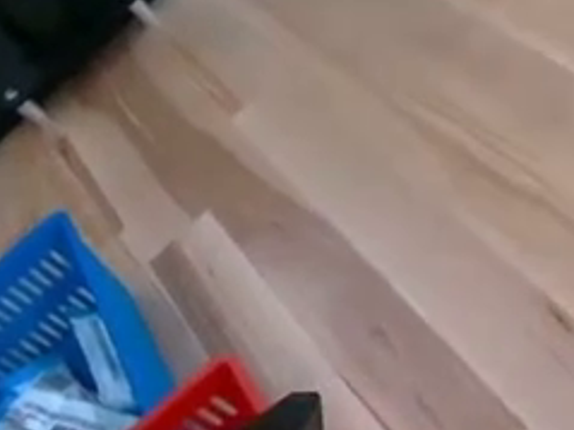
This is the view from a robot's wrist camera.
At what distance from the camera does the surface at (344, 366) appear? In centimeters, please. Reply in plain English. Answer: I'd estimate 34.6 cm.
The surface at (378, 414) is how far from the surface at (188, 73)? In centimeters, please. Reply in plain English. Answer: Best guess: 30.0 cm.
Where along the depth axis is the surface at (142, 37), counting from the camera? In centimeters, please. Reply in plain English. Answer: Around 60.3 cm.
